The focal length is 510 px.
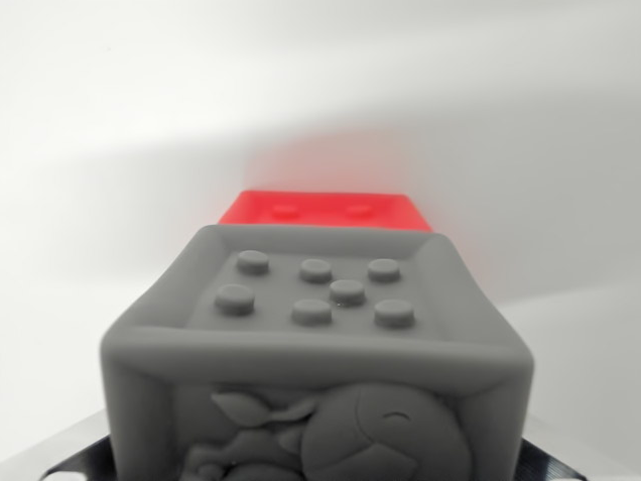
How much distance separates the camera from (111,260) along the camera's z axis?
175 millimetres

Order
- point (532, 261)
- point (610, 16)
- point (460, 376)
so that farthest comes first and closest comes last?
point (532, 261) > point (610, 16) > point (460, 376)

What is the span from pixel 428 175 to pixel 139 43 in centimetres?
9.7

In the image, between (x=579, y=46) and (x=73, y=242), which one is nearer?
(x=579, y=46)

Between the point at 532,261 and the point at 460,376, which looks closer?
the point at 460,376

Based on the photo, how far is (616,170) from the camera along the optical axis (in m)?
0.16

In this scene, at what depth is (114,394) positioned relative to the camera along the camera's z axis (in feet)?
0.23

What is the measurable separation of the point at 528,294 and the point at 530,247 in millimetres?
17

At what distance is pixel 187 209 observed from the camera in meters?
0.17

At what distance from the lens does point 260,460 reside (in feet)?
0.24

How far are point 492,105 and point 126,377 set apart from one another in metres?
0.13

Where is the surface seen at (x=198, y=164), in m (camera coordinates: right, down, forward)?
(-0.039, -0.024, 0.164)

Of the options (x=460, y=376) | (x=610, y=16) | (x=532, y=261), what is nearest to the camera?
(x=460, y=376)

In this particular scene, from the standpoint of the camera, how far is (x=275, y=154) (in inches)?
6.40

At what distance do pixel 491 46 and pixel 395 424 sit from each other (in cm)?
12.4

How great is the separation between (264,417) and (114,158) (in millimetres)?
121

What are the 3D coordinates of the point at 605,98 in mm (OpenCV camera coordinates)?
(87, -43, 155)

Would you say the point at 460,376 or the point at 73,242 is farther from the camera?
the point at 73,242

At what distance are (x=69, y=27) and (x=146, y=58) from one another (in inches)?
0.93

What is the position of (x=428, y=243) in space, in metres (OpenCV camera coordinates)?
(0.022, 0.001, 0.105)

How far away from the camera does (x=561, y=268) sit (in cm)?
17.3

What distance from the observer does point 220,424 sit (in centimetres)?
7.1

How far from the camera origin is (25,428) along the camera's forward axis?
19.5 centimetres
